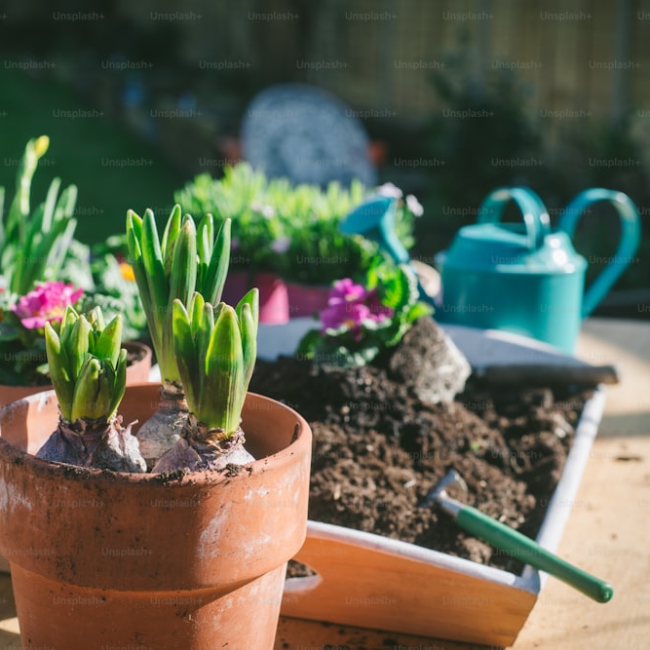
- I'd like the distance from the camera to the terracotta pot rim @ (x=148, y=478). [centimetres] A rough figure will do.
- 91 centimetres.
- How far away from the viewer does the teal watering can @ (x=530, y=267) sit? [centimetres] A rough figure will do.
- 145 centimetres.
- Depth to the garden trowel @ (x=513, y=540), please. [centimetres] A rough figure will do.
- 107 centimetres.
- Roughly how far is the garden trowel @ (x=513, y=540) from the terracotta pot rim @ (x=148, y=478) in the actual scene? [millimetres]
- 295 millimetres.
